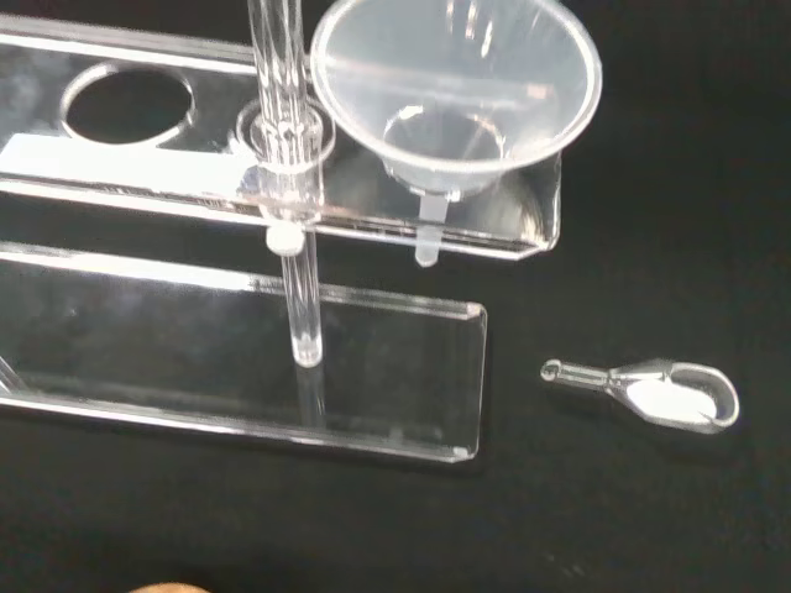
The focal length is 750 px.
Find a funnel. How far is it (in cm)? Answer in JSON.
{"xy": [465, 92], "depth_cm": 27.2}
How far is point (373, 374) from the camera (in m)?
0.424
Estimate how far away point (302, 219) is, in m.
0.259
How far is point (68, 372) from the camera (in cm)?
41.4
